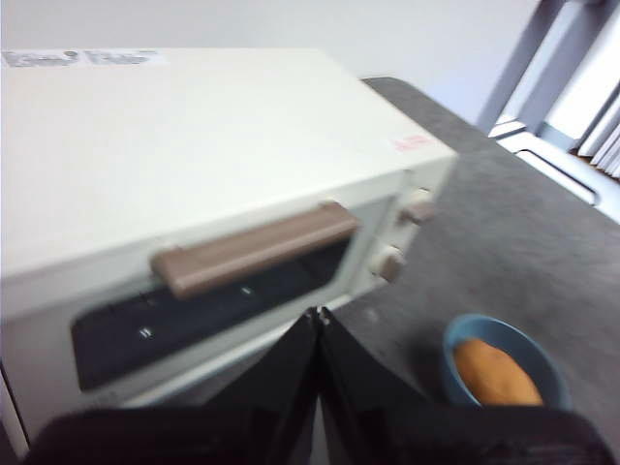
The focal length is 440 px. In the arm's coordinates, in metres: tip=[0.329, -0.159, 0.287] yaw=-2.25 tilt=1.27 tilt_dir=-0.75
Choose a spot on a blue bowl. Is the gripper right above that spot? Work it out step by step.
Blue bowl: at (494, 331)
Where the gripper would land: (272, 464)
Error right in the image ≈ 0.249 m
Error up in the image ≈ 0.229 m
Image right, in the arm's axes = (cos(yaw), sin(yaw)) = (cos(-2.25), sin(-2.25)) = (-0.628, -0.778)
Image up, in the arm's axes = (-sin(yaw), cos(yaw)) = (0.778, -0.628)
Move = error right · image right + error up · image up = 0.249 · (-0.628, -0.778) + 0.229 · (0.778, -0.628) = (0.022, -0.338) m
Goal = tip + move = (0.329, -0.159) + (0.022, -0.338) = (0.351, -0.497) m
Length of the move = √(0.022² + (-0.338)²) = 0.339 m
Lined up (within 0.02 m)? 0.339 ≥ 0.02, so no
